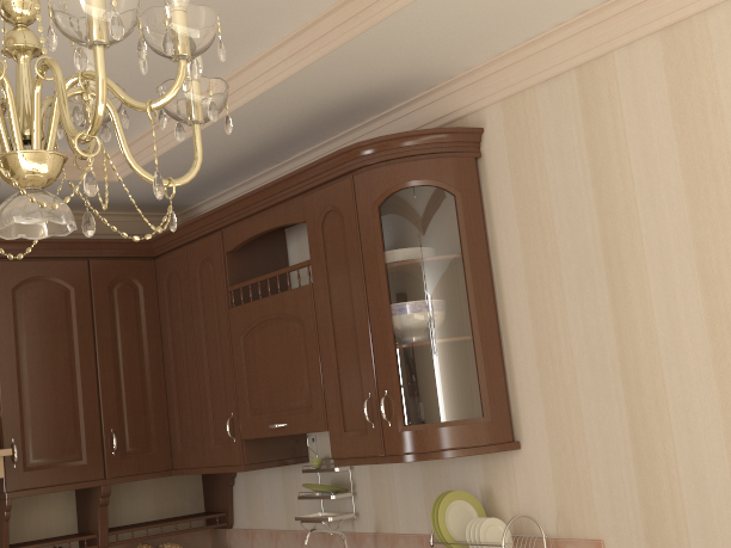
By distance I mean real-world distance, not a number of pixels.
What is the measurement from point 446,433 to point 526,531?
398mm

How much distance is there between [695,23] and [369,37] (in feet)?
2.91

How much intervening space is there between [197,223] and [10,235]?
9.79ft

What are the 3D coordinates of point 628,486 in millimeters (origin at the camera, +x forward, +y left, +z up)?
(2942, -731, -590)

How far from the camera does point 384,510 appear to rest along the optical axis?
12.6 feet

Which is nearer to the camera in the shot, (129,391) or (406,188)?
(406,188)

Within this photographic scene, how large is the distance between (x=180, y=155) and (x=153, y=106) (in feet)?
9.18

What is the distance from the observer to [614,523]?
2.99 m

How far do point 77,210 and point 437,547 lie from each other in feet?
7.47

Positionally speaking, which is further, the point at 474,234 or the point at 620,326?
the point at 474,234

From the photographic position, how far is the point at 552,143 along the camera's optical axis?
3.15 meters

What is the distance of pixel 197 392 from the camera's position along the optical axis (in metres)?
4.35

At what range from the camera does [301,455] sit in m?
4.22

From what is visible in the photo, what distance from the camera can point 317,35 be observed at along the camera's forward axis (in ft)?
10.2

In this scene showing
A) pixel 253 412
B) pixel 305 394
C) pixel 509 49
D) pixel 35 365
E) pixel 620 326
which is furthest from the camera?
pixel 35 365

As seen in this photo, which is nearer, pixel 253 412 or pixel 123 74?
pixel 123 74

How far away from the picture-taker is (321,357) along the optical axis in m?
3.61

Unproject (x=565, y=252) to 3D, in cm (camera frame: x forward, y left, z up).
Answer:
(312, -59, 6)

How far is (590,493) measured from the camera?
120 inches

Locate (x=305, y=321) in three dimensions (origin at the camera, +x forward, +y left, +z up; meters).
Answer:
(3.70, 0.21, -0.17)

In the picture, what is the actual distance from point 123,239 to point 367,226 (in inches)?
61.1

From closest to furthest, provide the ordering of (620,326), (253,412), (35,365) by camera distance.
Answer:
(620,326)
(253,412)
(35,365)

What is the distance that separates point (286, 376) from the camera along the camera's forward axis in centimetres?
381
